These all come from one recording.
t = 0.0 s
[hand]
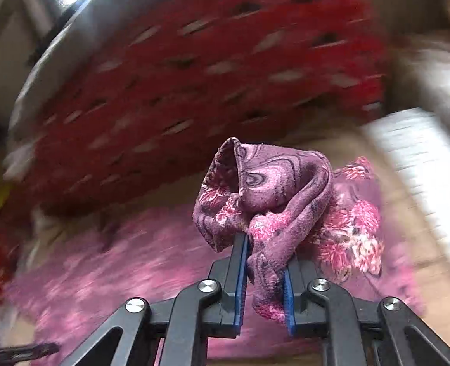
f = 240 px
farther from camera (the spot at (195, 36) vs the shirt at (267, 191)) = spot at (195, 36)
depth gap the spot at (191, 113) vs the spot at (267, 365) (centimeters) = 23.4
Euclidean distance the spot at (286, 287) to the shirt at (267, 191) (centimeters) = 5.2
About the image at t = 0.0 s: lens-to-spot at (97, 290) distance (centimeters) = 28.7
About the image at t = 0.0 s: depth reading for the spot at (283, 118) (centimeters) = 37.0
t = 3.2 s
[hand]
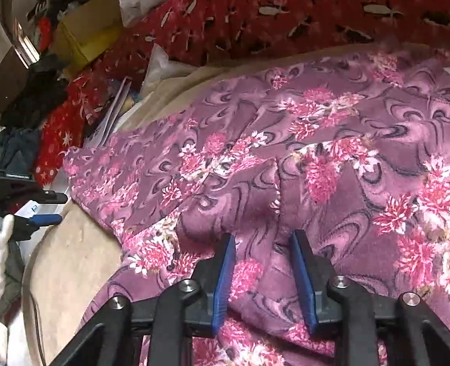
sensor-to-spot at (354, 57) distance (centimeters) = 16.5
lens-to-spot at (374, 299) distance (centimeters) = 6.2
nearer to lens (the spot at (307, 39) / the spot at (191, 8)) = spot at (307, 39)
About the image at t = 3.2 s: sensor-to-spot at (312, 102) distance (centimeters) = 16.4
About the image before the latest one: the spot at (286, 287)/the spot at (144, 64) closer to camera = spot at (286, 287)
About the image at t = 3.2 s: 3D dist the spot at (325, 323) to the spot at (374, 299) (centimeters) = 2.0
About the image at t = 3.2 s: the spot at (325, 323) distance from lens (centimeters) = 6.0
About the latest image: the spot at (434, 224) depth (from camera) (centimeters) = 6.7
